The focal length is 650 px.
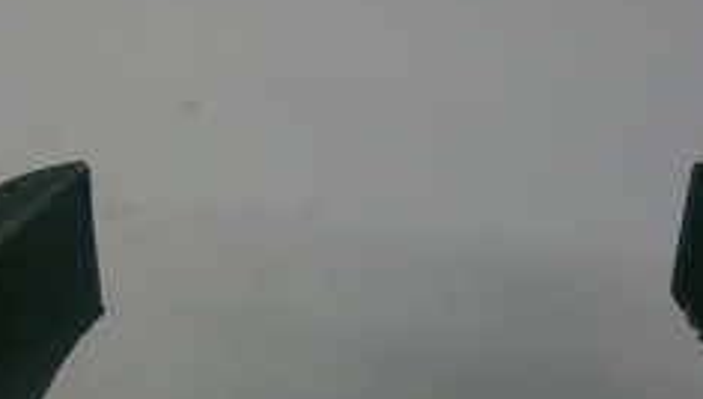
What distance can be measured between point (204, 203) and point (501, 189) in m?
0.085

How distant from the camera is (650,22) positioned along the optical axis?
213mm

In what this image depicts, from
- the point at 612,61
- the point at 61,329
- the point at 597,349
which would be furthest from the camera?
the point at 612,61

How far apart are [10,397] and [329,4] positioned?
0.192 metres

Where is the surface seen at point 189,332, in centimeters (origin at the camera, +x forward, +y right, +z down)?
(16.7, -4.2, 3.4)

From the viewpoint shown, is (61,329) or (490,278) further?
(490,278)

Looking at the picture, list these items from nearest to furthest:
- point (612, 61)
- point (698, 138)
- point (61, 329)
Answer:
point (61, 329) < point (698, 138) < point (612, 61)

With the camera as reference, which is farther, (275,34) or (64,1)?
(64,1)

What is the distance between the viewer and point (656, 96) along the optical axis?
0.639ft

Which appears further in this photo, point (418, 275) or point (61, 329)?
point (418, 275)

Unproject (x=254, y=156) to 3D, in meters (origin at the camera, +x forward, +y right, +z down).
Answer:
(0.198, -0.030, -0.014)

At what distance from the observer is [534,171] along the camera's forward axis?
0.184m

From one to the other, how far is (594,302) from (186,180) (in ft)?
0.388

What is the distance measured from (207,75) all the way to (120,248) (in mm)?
70

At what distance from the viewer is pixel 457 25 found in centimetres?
22.2

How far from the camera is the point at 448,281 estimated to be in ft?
0.552

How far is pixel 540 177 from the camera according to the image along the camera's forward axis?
18.3cm

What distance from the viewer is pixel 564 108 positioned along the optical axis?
196mm

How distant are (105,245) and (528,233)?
118 millimetres

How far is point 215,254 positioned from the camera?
180 mm

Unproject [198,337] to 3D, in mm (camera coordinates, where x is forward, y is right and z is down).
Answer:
(166, -39, 35)

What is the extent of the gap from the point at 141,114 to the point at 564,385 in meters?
0.151

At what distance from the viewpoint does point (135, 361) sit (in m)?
0.164
